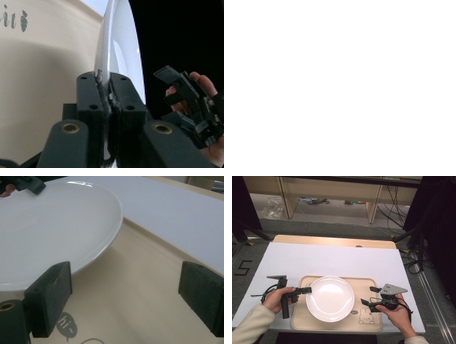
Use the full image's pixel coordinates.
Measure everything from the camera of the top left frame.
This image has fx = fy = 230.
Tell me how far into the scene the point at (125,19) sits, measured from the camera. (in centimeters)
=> 23.2 cm.
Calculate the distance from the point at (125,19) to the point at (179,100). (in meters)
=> 0.200 m.
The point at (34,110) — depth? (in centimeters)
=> 18.0 cm.
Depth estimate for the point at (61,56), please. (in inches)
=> 9.5 in.
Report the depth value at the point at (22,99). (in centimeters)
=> 16.6 cm.
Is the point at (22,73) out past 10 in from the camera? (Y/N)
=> N.
